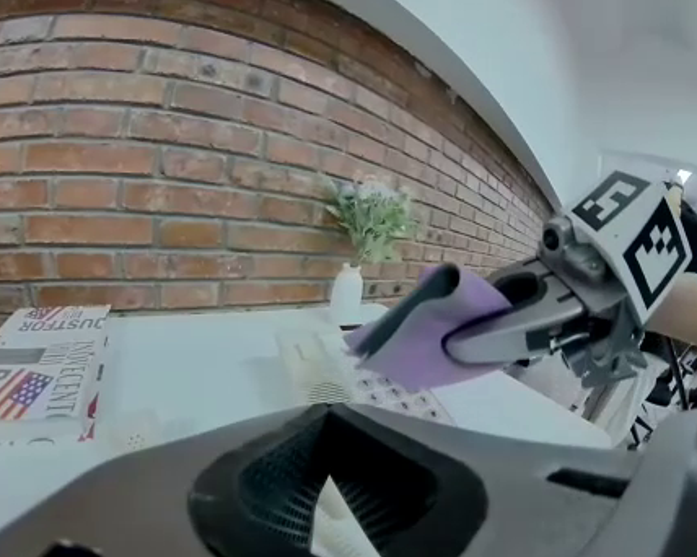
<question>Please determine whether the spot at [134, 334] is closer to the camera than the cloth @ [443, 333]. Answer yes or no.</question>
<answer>No</answer>
